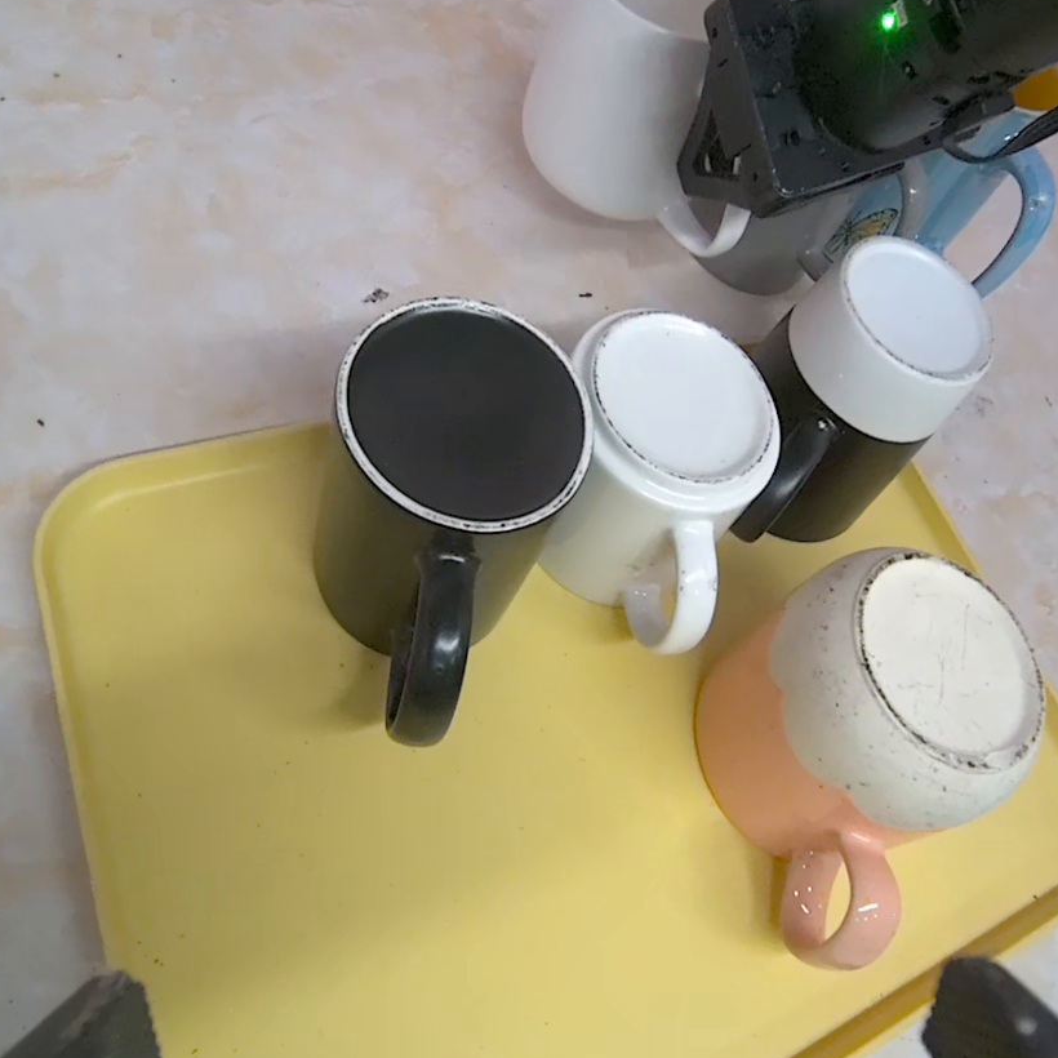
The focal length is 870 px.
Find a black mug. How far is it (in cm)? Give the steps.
Location: (459, 458)
Opposite edges: (329, 459), (531, 568)
Span in the image = √((531 − 329)² + (568 − 459)²) = 230 px
Real span ≈ 6.7 cm
Depth = focal length × real span / span in the image = 870 × 6.7 / 230 = 25.3 cm
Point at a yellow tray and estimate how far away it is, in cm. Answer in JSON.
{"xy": [485, 1001], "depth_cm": 27.8}
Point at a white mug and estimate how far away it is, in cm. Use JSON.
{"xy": [674, 389], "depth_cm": 31.1}
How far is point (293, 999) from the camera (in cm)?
26.4
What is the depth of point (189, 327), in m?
0.362
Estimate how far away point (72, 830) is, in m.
0.270
